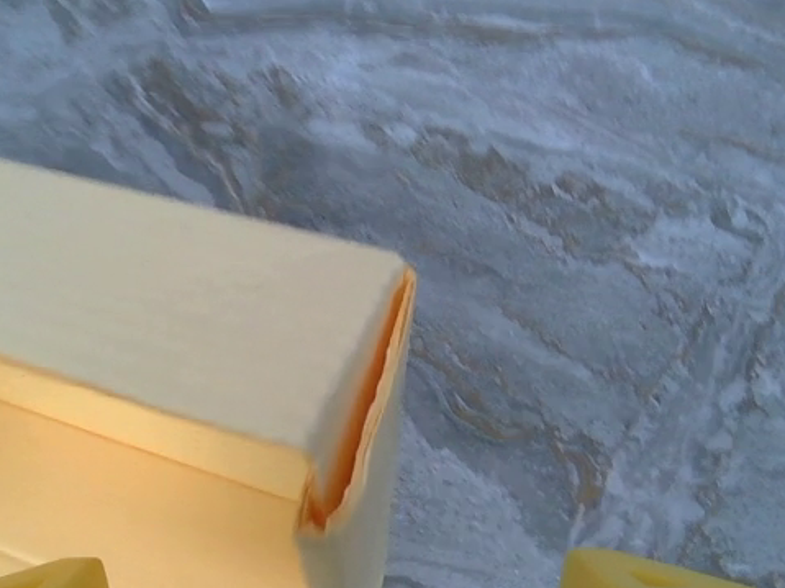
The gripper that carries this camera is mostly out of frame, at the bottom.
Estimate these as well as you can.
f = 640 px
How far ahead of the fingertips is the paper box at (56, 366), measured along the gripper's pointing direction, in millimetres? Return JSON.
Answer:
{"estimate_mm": 18}
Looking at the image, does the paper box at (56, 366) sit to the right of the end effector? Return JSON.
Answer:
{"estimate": false}
